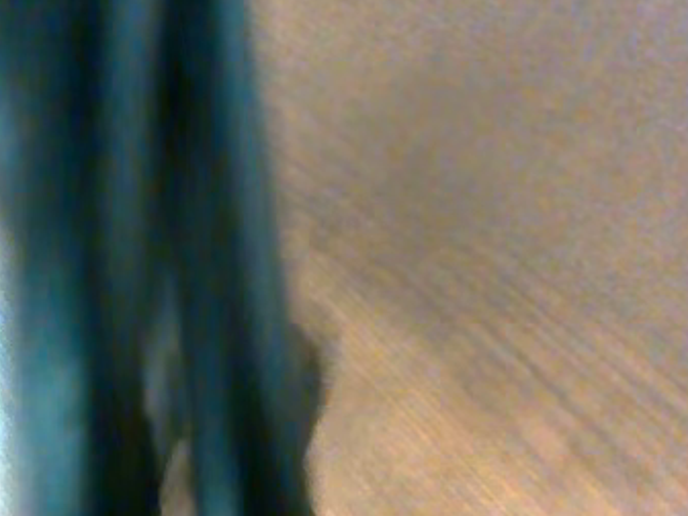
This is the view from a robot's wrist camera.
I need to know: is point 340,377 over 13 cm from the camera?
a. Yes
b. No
a
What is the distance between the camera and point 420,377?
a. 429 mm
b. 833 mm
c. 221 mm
c
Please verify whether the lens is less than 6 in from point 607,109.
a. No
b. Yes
a
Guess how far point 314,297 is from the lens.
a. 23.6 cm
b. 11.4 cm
a
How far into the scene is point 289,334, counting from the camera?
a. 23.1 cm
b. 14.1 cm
a
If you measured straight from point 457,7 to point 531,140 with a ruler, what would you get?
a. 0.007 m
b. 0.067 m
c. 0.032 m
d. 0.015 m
b
